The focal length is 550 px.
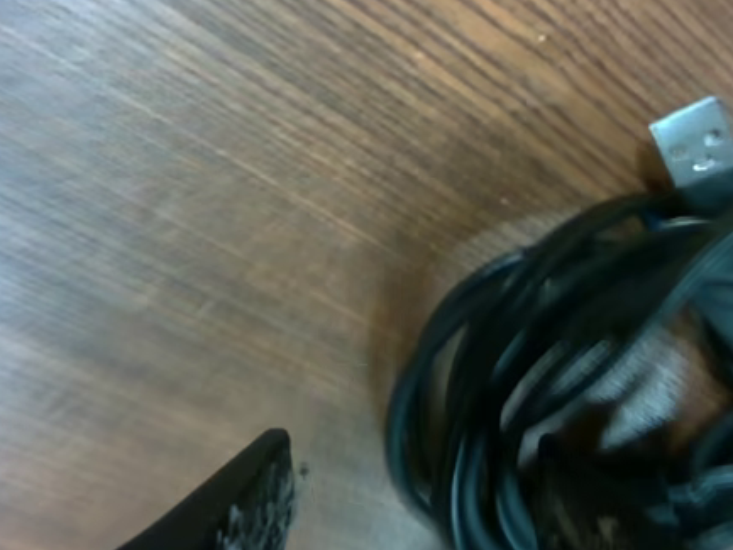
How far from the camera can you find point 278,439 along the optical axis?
0.299 ft

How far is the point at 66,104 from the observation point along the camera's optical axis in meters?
0.10

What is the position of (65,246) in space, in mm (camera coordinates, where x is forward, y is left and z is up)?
(104, 54, 5)

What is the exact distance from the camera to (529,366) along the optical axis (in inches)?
4.18

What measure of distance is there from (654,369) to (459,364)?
0.05m

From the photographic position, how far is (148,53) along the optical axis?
97 mm

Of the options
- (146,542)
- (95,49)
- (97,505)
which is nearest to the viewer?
(146,542)

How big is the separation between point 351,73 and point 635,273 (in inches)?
2.62

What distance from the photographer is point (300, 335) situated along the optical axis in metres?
0.11

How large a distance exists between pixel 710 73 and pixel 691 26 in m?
0.01

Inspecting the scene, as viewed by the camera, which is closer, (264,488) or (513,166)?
(264,488)

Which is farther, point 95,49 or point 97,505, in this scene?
point 97,505

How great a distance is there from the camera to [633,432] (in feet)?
0.41

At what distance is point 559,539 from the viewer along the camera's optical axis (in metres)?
0.08

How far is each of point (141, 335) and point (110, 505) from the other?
3.8 centimetres

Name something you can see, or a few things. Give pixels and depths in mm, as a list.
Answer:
- silver USB plug [706, 144]: 110 mm

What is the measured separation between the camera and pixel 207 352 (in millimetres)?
112

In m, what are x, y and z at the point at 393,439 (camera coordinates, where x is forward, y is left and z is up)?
(0.115, -0.006, -0.034)
